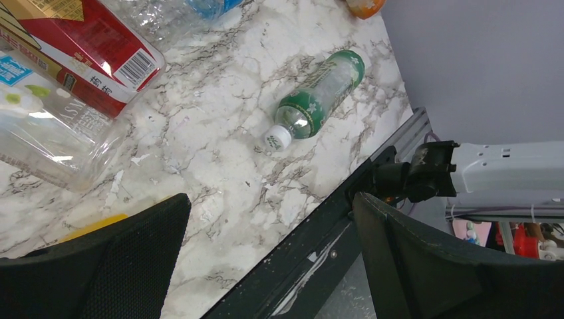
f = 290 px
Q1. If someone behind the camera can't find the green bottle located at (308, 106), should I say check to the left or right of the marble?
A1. right

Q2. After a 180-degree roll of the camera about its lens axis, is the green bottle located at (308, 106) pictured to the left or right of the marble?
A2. left

